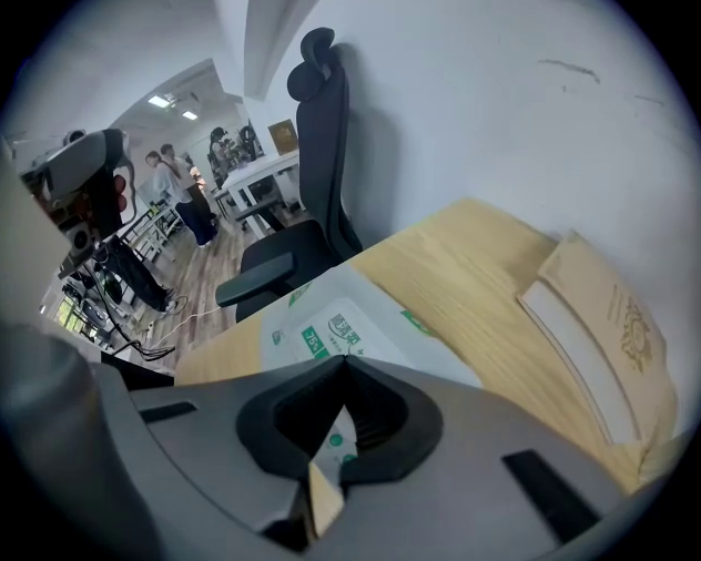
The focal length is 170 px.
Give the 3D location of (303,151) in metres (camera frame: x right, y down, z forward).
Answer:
(-0.197, -0.541, 0.582)

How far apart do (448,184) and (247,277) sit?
54.8 centimetres

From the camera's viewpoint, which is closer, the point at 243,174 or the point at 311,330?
the point at 311,330

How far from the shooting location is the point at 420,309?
0.170 m

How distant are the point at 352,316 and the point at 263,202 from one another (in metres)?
0.967

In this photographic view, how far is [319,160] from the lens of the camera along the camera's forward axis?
0.429 meters

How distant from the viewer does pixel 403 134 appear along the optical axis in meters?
0.324

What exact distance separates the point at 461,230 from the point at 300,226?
843mm

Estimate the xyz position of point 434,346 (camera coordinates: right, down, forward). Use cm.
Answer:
(5.9, 4.7, 10.8)

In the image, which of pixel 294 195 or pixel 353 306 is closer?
pixel 353 306

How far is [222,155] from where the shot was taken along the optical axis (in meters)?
2.313

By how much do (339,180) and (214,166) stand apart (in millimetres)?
3916

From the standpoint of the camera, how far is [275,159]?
37.90 inches

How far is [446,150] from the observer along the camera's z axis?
26.3cm

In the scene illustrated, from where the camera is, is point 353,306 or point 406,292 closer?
point 353,306

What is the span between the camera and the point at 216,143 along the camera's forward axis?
2.091 m

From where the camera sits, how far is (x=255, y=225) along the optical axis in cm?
117.6

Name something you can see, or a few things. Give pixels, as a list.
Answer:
- flat brown paper package [601, 328]
